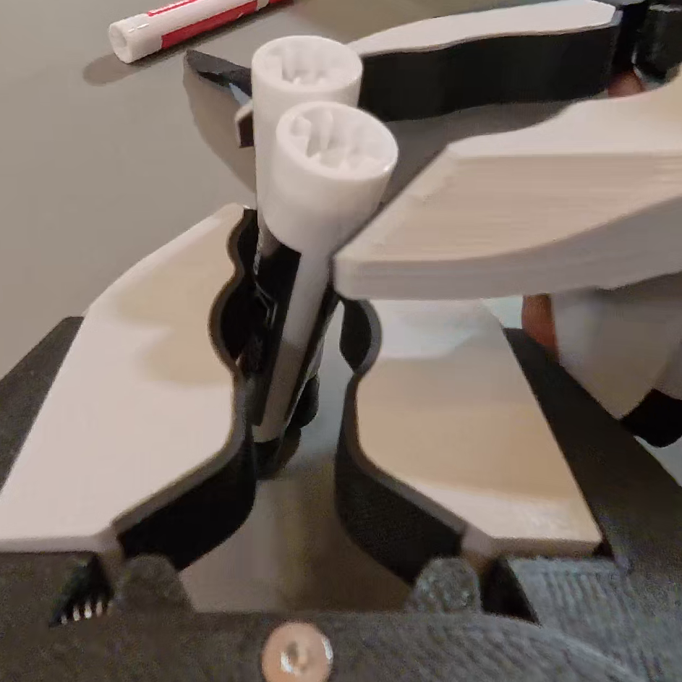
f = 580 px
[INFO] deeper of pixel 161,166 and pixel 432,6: Pixel 432,6
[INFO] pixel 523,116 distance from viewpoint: 5.4 inches
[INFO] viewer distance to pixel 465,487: 2.9 inches
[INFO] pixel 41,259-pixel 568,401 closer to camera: Pixel 568,401
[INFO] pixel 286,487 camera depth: 7.1 inches
